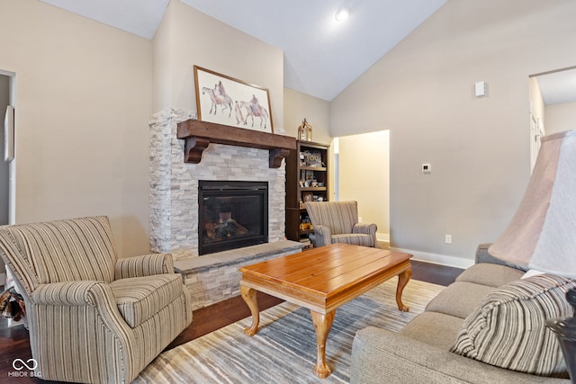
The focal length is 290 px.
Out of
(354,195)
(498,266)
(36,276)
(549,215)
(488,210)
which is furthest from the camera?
(354,195)

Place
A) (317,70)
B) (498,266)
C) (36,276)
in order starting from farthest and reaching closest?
(317,70)
(498,266)
(36,276)

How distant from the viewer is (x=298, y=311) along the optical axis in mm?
2512

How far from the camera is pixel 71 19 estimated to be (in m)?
2.81

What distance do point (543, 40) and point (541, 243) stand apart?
420cm

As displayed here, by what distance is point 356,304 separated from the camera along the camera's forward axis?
2.67 meters

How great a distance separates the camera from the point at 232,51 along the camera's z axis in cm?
348

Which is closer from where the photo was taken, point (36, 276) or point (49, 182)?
point (36, 276)

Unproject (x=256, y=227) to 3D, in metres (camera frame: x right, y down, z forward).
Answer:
(-0.41, 0.47, 3.81)

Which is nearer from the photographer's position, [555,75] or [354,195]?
[555,75]

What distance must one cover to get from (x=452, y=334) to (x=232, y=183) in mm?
2710

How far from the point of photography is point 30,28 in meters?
2.60

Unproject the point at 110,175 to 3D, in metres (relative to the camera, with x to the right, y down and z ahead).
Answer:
(-1.88, -0.17, 3.05)

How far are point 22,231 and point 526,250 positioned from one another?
242 centimetres

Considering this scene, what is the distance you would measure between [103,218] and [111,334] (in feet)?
3.68

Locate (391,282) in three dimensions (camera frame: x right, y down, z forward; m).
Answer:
(1.17, 1.03, 3.26)

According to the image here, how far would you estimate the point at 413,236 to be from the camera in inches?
174

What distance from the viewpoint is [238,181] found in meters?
3.57

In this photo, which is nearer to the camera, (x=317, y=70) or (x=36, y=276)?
(x=36, y=276)

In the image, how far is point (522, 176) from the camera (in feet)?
11.6

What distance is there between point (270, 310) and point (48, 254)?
5.53ft

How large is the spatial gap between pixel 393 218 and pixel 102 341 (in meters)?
4.10

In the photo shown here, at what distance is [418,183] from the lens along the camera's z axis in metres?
4.36
